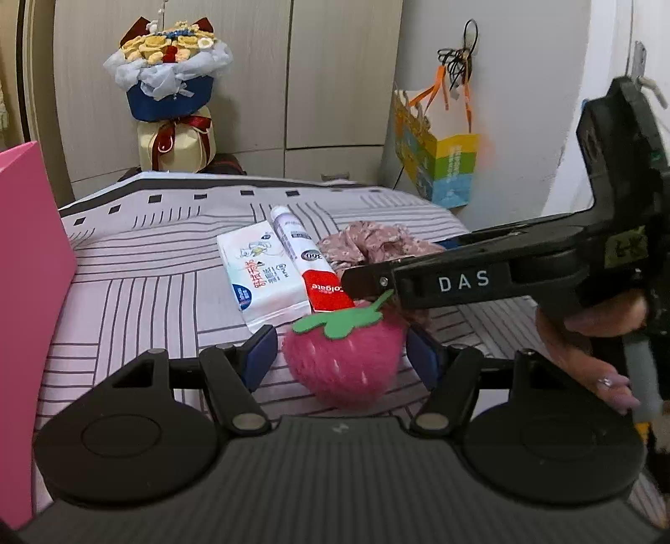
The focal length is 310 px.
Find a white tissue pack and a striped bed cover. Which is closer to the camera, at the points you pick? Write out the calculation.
White tissue pack: pixel (268, 288), depth ≈ 17.9 cm
Striped bed cover: pixel (150, 280), depth ≈ 20.6 cm
Depths: 17.9 < 20.6
Closer: white tissue pack
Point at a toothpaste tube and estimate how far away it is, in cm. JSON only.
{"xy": [326, 295], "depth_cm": 18.2}
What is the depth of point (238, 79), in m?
0.74
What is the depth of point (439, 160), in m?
0.59
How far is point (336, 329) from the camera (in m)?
0.14
